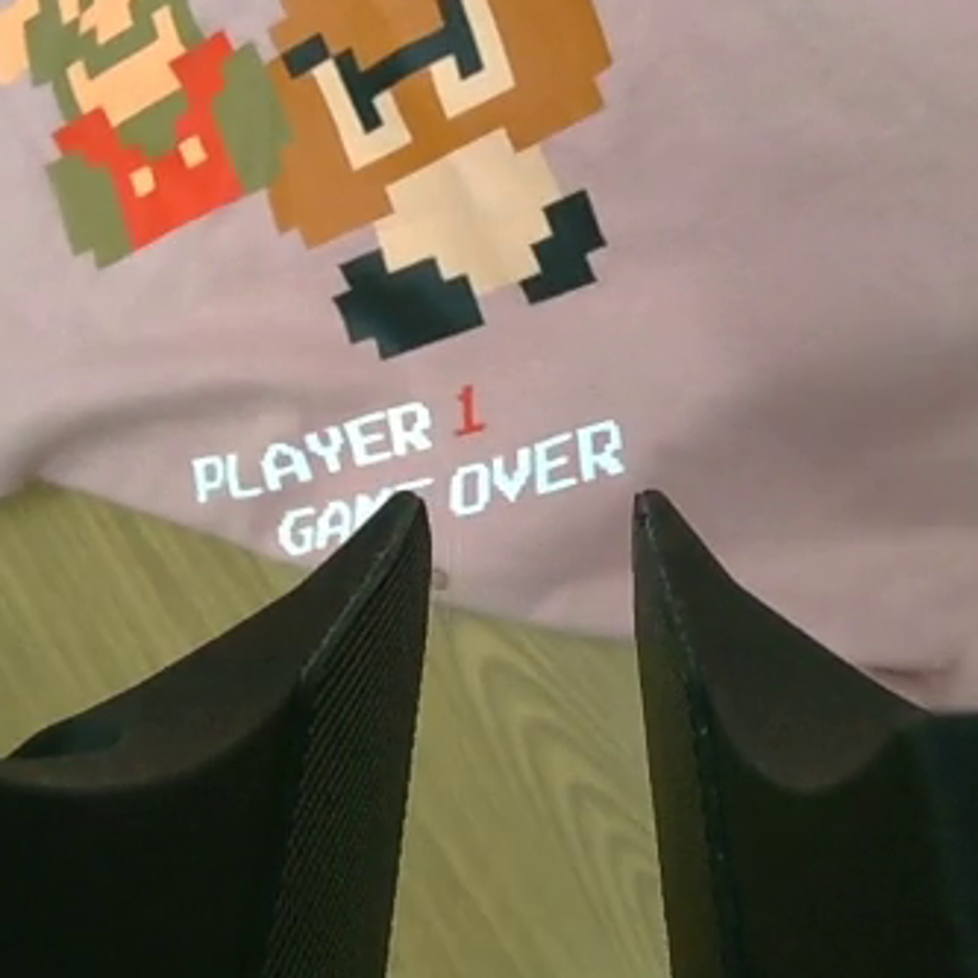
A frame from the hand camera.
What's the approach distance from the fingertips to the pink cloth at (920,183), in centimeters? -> 10.0 cm
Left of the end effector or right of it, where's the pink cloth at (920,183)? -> right
